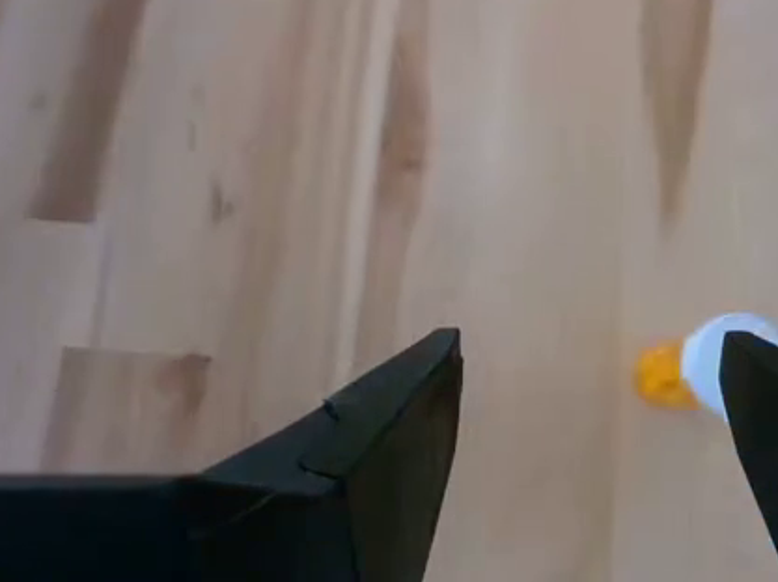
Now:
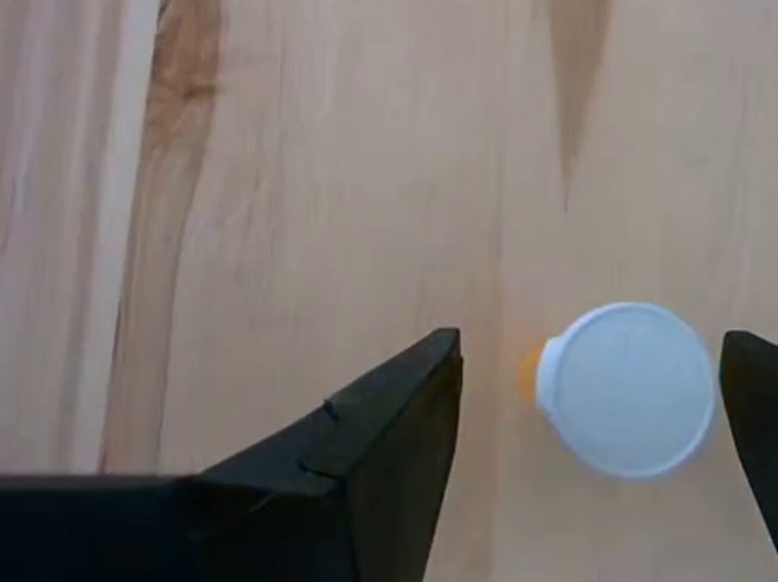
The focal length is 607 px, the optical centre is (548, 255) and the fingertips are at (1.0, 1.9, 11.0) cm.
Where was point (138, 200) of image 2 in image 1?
[371, 241]
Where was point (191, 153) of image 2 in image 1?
[405, 209]
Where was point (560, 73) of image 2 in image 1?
[661, 155]
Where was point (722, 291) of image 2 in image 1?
[777, 316]
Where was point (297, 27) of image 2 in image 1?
[477, 119]
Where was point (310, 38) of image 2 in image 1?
[486, 127]
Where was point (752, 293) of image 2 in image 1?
out of view
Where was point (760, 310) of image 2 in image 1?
out of view
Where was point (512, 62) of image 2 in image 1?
[626, 147]
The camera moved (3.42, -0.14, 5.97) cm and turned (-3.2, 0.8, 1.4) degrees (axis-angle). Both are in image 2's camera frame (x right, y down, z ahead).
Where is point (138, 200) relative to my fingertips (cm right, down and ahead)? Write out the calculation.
Same point in image 1: (371, 241)
Lens distortion: small
With the camera's turn undone = (371, 241) rotated by (3.2, -0.8, -1.4) degrees = (361, 211)
Shift in x = 361 - 138 = 223 px
Pixels from centre = 361 - 548 = -187 px
Depth = (focal length * move right - pixels from centre * move ahead) / shift = (607 * 3.42 - (-187) * 5.97) / 223 = (2075.94 - (-1116.39)) / 223 = 3192.33 / 223 = 14.3 cm
Right of the camera = (x - centre x) * depth / focal length = (138 - 548) * 14.3 / 607 = -9.7 cm
Down from the camera = (y - centre y) * depth / focal length = (200 - 255) * 14.3 / 607 = -1.3 cm
Offset = (right, down, depth) - fingertips = (-9.7, -1.3, 14.3) - (1.0, 1.9, 11.0) = (-10.7, -3.2, 3.3) cm
Would closing now pinch that exact spot? no
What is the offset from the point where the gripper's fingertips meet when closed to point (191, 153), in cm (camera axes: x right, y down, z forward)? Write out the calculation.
Same point in image 1: (405, 209)
Lens distortion: small
With the camera's turn undone = (405, 209) rotated by (3.2, -0.8, -1.4) degrees = (394, 178)
Shift in x = 394 - 191 = 203 px
Pixels from centre = 394 - 548 = -154 px
Depth = (focal length * move right - pixels from centre * move ahead) / shift = (607 * 3.42 - (-154) * 5.97) / 203 = (2075.94 - (-919.38)) / 203 = 2995.32 / 203 = 14.8 cm
Right of the camera = (x - centre x) * depth / focal length = (191 - 548) * 14.8 / 607 = -8.7 cm
Down from the camera = (y - centre y) * depth / focal length = (153 - 255) * 14.8 / 607 = -2.5 cm
Offset = (right, down, depth) - fingertips = (-8.7, -2.5, 14.8) - (1.0, 1.9, 11.0) = (-9.7, -4.4, 3.8) cm
Would closing now pinch that exact spot? no
